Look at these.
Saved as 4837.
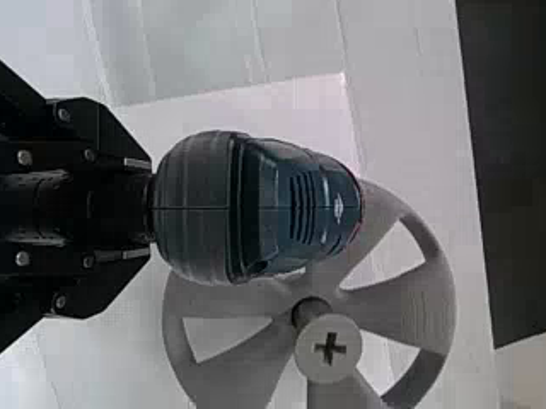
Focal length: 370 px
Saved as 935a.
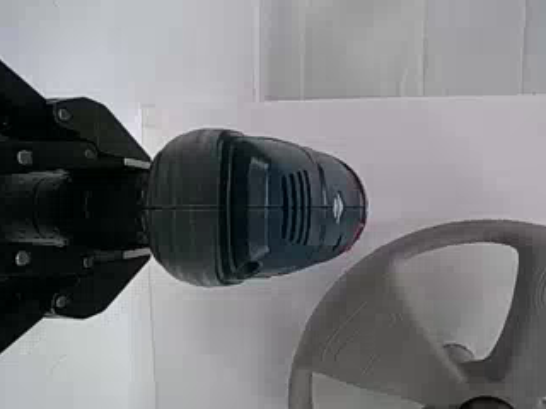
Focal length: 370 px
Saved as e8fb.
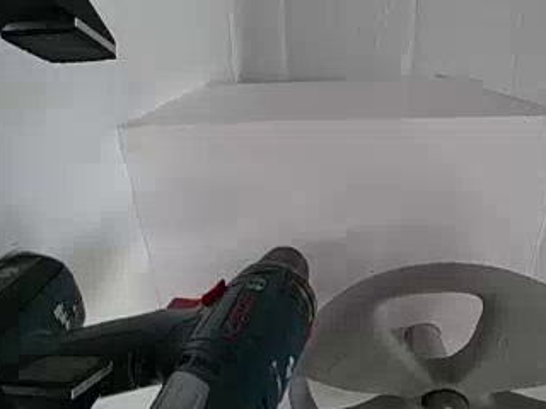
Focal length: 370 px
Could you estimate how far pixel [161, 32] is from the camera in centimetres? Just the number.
44.5

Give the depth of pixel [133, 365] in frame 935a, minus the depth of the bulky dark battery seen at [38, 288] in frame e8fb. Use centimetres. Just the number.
14.9

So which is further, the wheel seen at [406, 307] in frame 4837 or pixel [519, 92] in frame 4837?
pixel [519, 92] in frame 4837

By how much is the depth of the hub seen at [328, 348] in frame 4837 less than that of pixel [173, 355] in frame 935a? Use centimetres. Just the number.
7.5

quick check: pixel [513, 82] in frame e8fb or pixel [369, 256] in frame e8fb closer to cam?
pixel [369, 256] in frame e8fb

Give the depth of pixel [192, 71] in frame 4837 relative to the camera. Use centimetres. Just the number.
95.9

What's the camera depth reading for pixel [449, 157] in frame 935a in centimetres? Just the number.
32.0

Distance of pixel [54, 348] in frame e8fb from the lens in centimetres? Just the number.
18.0

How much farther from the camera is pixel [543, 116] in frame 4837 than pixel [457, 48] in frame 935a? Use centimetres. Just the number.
31.4

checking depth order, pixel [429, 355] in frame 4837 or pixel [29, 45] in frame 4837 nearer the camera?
pixel [429, 355] in frame 4837

